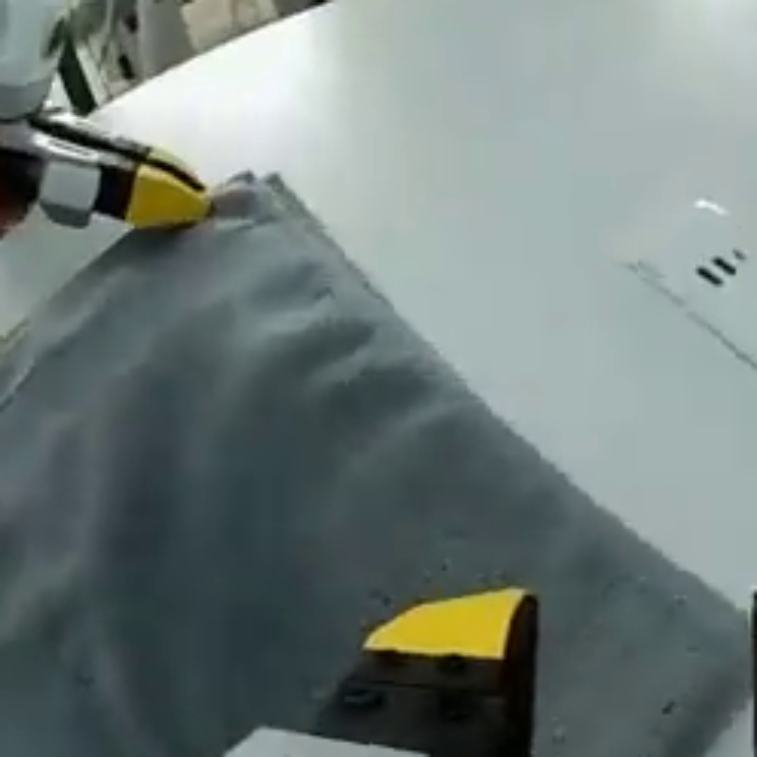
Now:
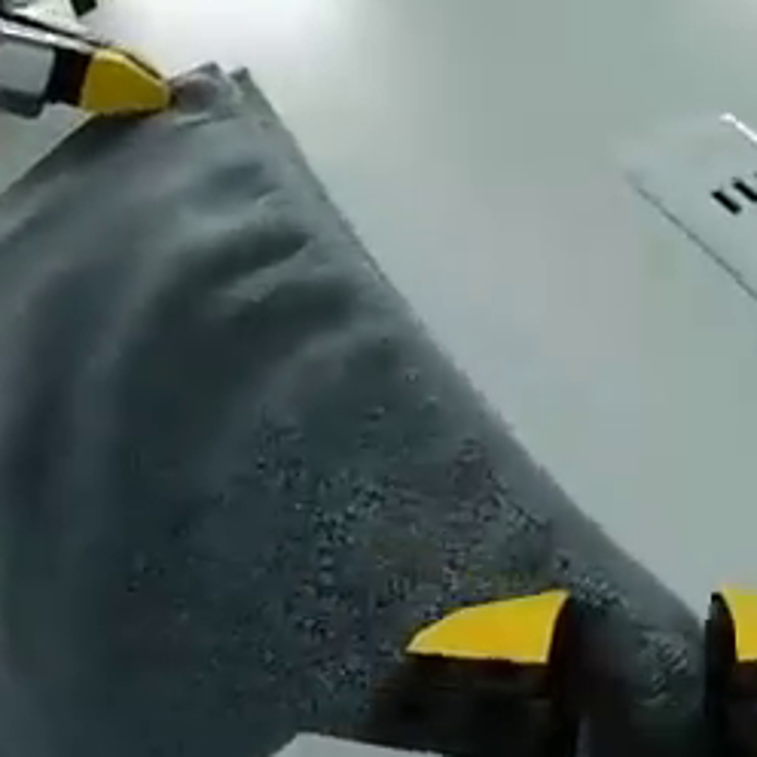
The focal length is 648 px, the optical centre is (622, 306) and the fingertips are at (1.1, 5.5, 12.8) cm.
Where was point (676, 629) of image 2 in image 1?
[725, 629]
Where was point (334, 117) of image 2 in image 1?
[339, 205]
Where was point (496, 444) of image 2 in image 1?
[561, 491]
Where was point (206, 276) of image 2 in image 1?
[283, 370]
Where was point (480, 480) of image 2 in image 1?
[551, 522]
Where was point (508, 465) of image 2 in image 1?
[573, 507]
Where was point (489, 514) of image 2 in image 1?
[558, 547]
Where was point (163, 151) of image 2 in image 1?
[213, 256]
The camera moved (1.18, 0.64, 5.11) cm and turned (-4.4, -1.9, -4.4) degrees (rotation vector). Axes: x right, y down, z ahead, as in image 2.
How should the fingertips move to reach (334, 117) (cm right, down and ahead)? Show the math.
Match in image 1: (339, 205)
Lens distortion: too large to triangulate
Depth by eye ≈ 24.6 cm
Right of the camera ≈ -12.2 cm
Down from the camera ≈ -8.0 cm
From the fingertips = (right, down, depth) - fingertips = (-12.2, -8.0, 24.6) - (1.1, 5.5, 12.8) = (-13.3, -13.5, 11.8) cm
Is that point where the fingertips would close? no
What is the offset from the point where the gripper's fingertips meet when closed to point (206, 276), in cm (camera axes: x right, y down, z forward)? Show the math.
Match in image 1: (283, 370)
Lens distortion: too large to triangulate
Depth by eye ≈ 18.2 cm
Right of the camera ≈ -13.8 cm
Down from the camera ≈ -1.0 cm
From the fingertips = (right, down, depth) - fingertips = (-13.8, -1.0, 18.2) - (1.1, 5.5, 12.8) = (-14.9, -6.5, 5.4) cm
Is that point where the fingertips would close? no
